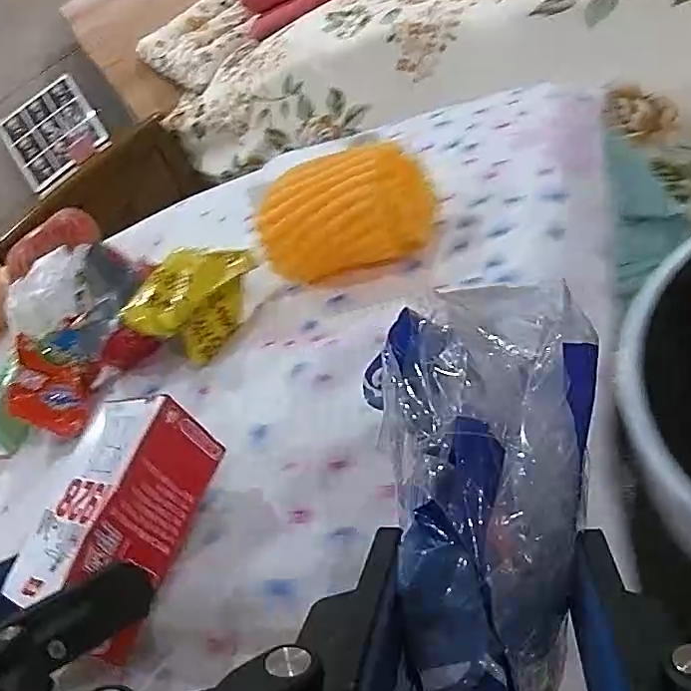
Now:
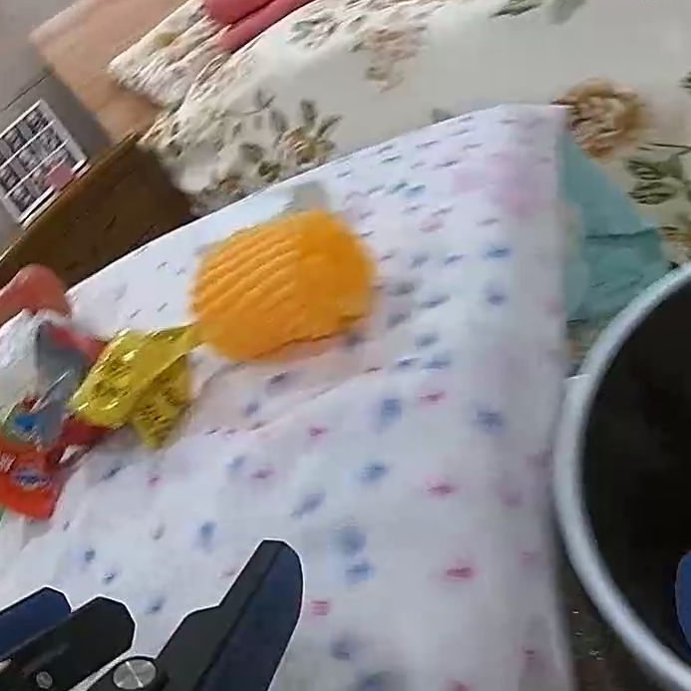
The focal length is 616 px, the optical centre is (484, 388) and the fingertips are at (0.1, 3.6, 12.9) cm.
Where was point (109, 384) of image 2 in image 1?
[163, 296]
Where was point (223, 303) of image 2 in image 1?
[289, 222]
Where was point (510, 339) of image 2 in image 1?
[571, 266]
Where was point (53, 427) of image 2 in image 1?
[92, 346]
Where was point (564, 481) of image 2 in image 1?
[629, 392]
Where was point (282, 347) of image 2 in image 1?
[340, 271]
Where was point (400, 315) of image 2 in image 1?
[463, 244]
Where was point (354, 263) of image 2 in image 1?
[421, 194]
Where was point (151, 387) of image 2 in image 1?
[205, 302]
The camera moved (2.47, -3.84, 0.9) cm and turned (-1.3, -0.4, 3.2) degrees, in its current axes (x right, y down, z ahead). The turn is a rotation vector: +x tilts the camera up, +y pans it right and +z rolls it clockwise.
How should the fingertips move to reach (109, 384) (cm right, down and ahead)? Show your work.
Same point in image 1: (163, 296)
Lens distortion: too large to triangulate
Depth ≈ 24.9 cm
Right of the camera ≈ -17.5 cm
Down from the camera ≈ -0.2 cm
From the fingertips = (right, down, depth) − fingertips = (-17.5, -0.2, 24.9) − (0.1, 3.6, 12.9) = (-17.6, -3.8, 12.0) cm
Between the fingers? no
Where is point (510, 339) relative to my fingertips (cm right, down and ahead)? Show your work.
Same point in image 1: (571, 266)
Lens distortion: small
Corrected for the turn = (571, 266) rotated by (1.3, 0.4, -3.2) degrees = (568, 246)
Disparity in y = 246 − 339 = -93 px
Pixels from centre = 246 − 388 = -142 px
Depth = (focal length × move down − pixels from centre × move ahead) ÷ disparity = (616 × (-3.84) − (-142) × 0.9) ÷ (-93) = (-2365.44 − (-127.8)) ÷ (-93) = -2237.64 ÷ (-93) = 24.1 cm
Right of the camera = (x − centre x) × depth ÷ focal length = (510 − 484) × 24.1 ÷ 616 = 1.0 cm
Down from the camera = (y − centre y) × depth ÷ focal length = (339 − 388) × 24.1 ÷ 616 = -1.9 cm
From the fingertips = (right, down, depth) − fingertips = (1.0, -1.9, 24.1) − (0.1, 3.6, 12.9) = (0.9, -5.5, 11.2) cm
Between the fingers? no
